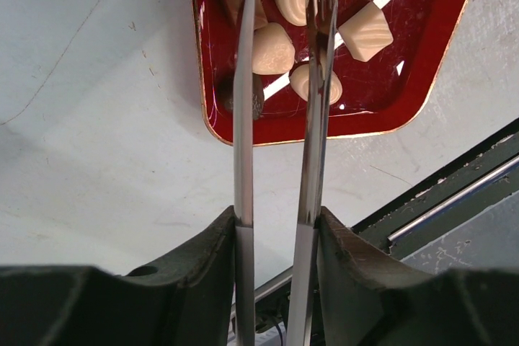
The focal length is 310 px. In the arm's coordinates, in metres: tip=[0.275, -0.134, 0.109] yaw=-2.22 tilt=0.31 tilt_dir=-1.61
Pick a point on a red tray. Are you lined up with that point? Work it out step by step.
Red tray: pixel (385, 94)
Where the gripper would land: (242, 109)
Offset right in the image ≈ 0.115 m
Offset up in the image ≈ -0.002 m
Image right, in the arm's axes = (cos(yaw), sin(yaw)) = (cos(-2.22), sin(-2.22)) = (-0.605, -0.797)
Image up, in the arm's axes = (-sin(yaw), cos(yaw)) = (0.797, -0.605)
Move = offset right × image right + offset up × image up = 0.115 × (-0.605, -0.797) + (-0.002) × (0.797, -0.605) = (-0.071, -0.090) m
Goal = tip + move = (0.275, -0.134) + (-0.071, -0.090) = (0.204, -0.224) m
Length of the move = √((-0.071)² + (-0.090)²) = 0.115 m
Lined up (within 0.02 m)? 0.115 ≥ 0.02, so no
